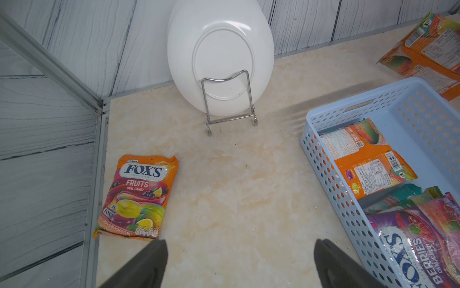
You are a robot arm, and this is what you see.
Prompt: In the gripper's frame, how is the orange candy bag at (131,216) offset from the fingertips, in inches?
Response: 7.6 to the left, then 5.7 down, then 6.0 forward

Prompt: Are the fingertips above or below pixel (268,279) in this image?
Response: above

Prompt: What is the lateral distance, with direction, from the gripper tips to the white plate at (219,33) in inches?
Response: 1.0 to the left

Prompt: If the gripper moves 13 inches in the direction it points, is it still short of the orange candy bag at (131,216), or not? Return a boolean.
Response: false

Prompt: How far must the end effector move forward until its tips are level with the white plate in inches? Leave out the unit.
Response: 9.8

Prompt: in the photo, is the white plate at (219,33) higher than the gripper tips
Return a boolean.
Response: true

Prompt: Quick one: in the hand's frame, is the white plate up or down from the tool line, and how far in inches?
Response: 5.1 up

